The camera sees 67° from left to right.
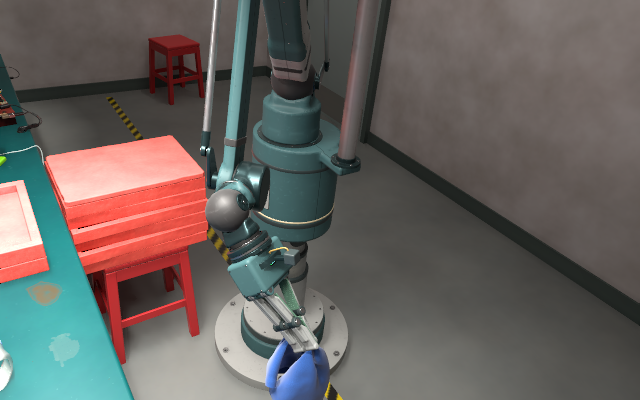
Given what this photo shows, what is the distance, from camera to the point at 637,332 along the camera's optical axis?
2.31 metres

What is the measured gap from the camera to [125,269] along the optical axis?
1.69m

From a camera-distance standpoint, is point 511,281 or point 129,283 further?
point 511,281

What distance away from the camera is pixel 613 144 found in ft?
7.42

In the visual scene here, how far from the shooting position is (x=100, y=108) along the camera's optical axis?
3.83 m

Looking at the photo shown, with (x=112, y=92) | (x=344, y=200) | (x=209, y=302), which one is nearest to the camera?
(x=209, y=302)

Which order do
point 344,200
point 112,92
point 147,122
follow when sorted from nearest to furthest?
point 344,200
point 147,122
point 112,92

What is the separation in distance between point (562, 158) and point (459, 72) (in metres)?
0.80

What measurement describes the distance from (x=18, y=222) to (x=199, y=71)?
305.0 centimetres

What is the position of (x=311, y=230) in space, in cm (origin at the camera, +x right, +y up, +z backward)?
(-2.8, -10.2, -162.6)

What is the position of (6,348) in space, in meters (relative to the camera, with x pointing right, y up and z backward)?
(-0.650, -0.308, -1.009)

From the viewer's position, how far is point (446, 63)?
2.96 m

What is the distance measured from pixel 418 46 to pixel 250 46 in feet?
7.85

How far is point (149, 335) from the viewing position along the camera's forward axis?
6.590ft

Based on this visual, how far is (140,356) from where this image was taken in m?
1.92

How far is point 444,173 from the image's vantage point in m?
3.19

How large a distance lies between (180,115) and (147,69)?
67.9 centimetres

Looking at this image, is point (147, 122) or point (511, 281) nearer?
point (511, 281)

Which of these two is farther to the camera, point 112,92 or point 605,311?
point 112,92

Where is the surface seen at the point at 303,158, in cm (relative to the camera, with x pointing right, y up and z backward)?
(-5.0, 12.5, -146.2)

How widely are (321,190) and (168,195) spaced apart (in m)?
0.53

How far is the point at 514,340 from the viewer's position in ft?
7.17

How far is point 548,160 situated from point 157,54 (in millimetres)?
3240
